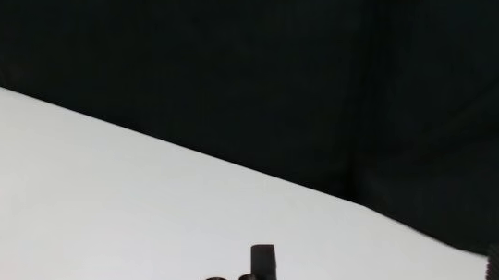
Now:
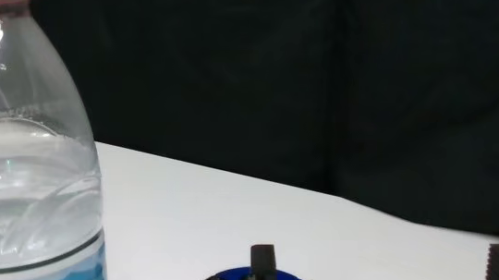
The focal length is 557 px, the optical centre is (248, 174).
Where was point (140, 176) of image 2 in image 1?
[125, 160]
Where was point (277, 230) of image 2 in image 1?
[284, 244]
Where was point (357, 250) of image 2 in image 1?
out of view
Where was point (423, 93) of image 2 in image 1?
[485, 88]
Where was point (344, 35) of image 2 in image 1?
[389, 6]
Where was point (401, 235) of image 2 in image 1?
[438, 263]
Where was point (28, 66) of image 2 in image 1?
out of view
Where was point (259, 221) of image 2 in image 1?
[262, 230]
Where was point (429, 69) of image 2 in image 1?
[496, 57]
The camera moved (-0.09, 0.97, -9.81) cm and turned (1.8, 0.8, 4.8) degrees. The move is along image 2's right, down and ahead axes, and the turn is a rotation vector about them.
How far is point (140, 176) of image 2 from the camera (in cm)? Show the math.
Same point in image 1: (125, 160)
Lens distortion: small
With the camera's turn undone = (125, 160) rotated by (-1.8, -0.8, -4.8) degrees = (117, 188)
Parallax in x = 117 - 140 = -23 px
Pixels from centre = 117 - 248 = -131 px
Depth = (focal length * move right - pixels from centre * move ahead) / parallax = (557 * (-0.09) - (-131) * (-9.81)) / (-23) = (-50.13 - 1285.11) / (-23) = -1335.24 / (-23) = 58.1 cm
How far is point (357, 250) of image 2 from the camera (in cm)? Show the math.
Same point in image 1: out of view, so can't triangulate
Depth: about 46.2 cm
